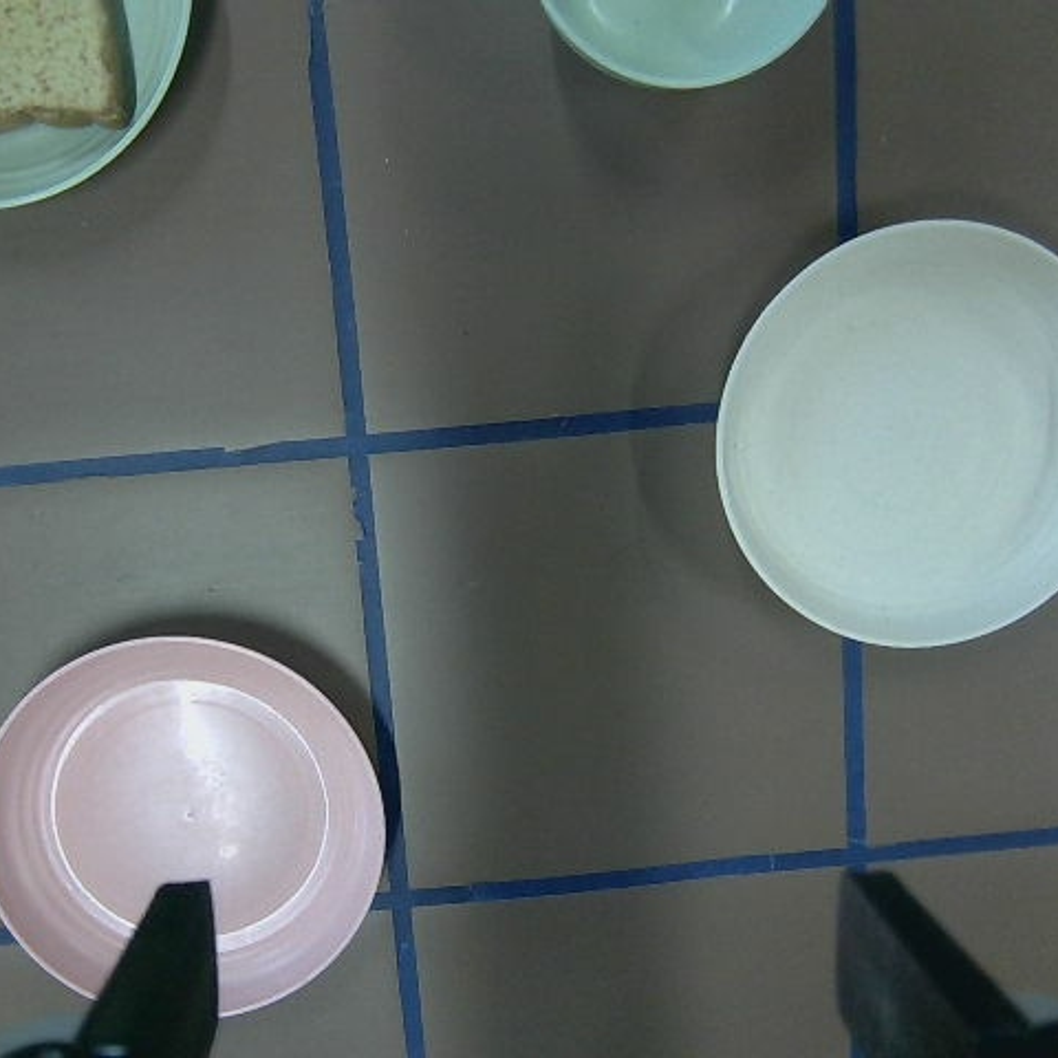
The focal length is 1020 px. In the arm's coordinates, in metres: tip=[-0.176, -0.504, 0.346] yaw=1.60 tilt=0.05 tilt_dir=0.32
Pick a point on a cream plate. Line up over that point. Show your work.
Cream plate: at (926, 433)
Going straight down, the gripper lands at: (454, 536)
Offset right in the picture ≈ 0.233 m
Offset up in the picture ≈ 0.050 m
Picture right, in the arm's axes = (cos(yaw), sin(yaw)) = (cos(1.60), sin(1.60)) = (-0.029, 1.000)
Picture up, in the arm's axes = (-sin(yaw), cos(yaw)) = (-1.000, -0.029)
Move = offset right × picture right + offset up × picture up = 0.233 × (-0.029, 1.000) + 0.050 × (-1.000, -0.029) = (-0.057, 0.232) m
New position = tip + move = (-0.176, -0.504) + (-0.057, 0.232) = (-0.233, -0.272) m
Distance to move = √((-0.057)² + 0.232²) = 0.239 m
Lined up already (within 0.02 m)? 0.239 ≥ 0.02, so no
